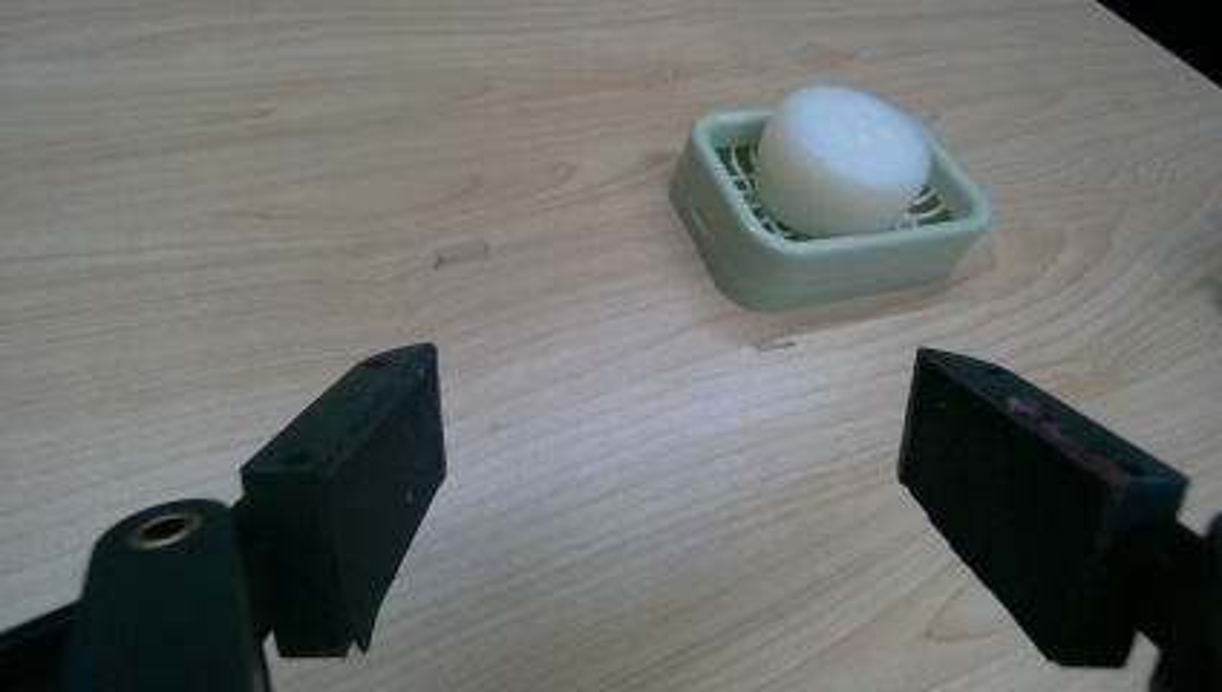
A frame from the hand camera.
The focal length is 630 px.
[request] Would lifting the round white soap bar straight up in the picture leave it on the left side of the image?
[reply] no
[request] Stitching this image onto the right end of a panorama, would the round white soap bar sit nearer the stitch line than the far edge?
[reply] no
